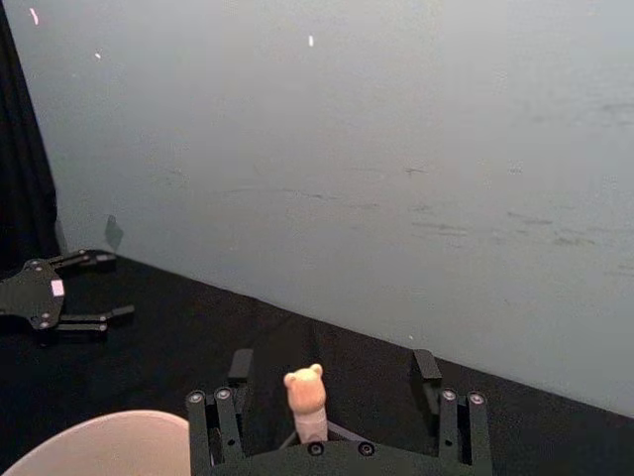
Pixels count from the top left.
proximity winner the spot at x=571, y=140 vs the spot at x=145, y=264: the spot at x=571, y=140
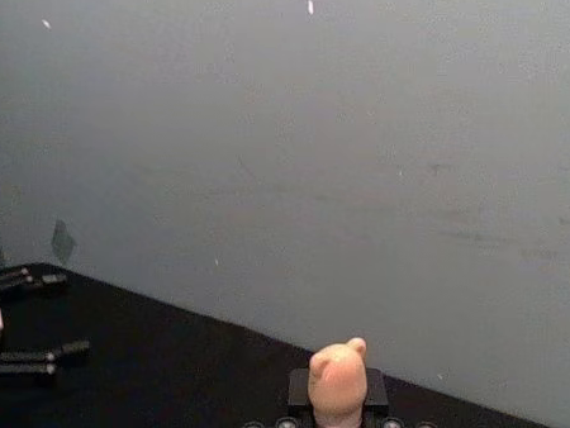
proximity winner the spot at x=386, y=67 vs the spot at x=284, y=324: the spot at x=386, y=67
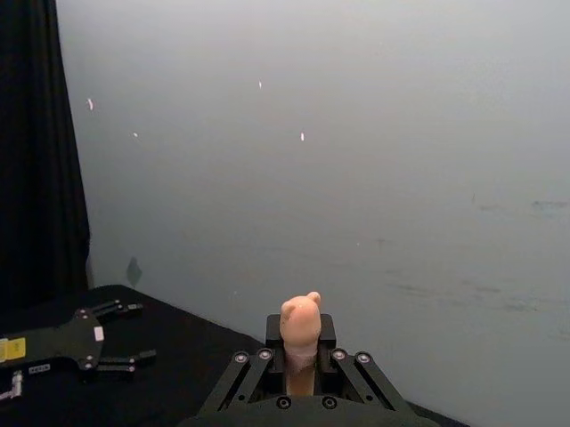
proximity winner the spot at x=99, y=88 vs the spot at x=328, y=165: the spot at x=328, y=165
